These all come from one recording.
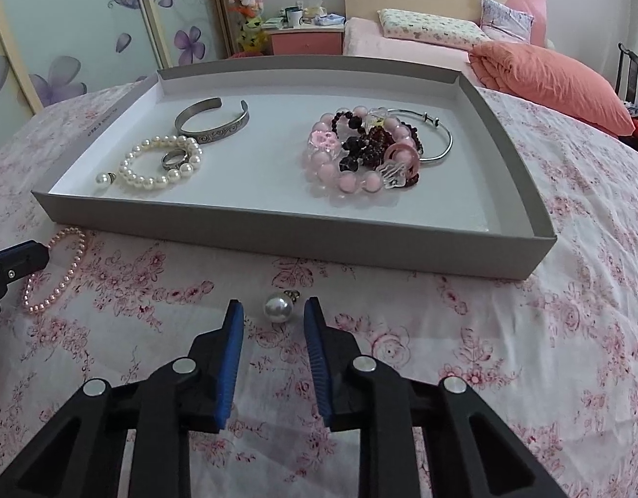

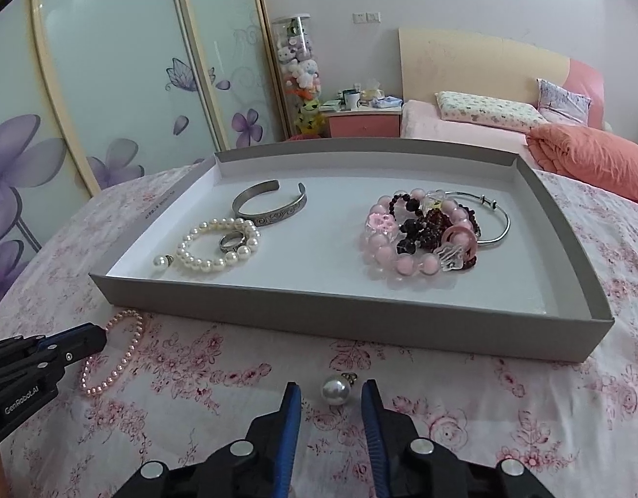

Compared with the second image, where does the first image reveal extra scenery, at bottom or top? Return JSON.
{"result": "bottom"}
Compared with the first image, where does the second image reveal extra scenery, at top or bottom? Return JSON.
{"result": "top"}
